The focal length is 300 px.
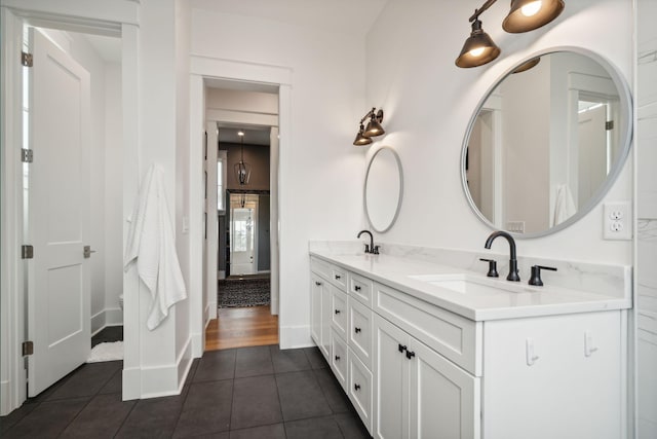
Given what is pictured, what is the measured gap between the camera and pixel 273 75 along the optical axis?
9.39ft

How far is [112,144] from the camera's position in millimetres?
3457

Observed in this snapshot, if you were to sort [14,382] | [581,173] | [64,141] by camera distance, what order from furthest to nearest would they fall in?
[64,141]
[14,382]
[581,173]

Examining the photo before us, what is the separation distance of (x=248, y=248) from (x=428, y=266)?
6.26 meters

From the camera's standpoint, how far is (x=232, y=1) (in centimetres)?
264

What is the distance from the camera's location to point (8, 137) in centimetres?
187

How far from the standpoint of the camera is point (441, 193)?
6.42 ft

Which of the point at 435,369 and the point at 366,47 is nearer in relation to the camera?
the point at 435,369

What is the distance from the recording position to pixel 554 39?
1.24 metres

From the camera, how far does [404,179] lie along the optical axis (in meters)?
2.41

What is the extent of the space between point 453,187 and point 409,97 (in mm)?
928

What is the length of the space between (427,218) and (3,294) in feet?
9.04

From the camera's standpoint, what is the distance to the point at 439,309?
1.01 meters

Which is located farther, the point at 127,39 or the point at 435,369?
the point at 127,39

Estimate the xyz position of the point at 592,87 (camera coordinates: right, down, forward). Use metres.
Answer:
(0.99, -0.49, 1.12)

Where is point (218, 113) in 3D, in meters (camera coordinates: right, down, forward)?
(-1.33, -1.27, 3.58)

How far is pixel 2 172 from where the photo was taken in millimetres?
1850

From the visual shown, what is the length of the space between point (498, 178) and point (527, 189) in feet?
0.62

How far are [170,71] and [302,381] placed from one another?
240 cm

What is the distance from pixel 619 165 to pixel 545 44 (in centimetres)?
62

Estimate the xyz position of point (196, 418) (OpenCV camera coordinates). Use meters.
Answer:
(-0.79, 1.19, 1.78)

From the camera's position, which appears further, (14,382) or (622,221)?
(14,382)

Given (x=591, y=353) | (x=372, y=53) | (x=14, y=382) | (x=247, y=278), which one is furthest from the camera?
(x=247, y=278)
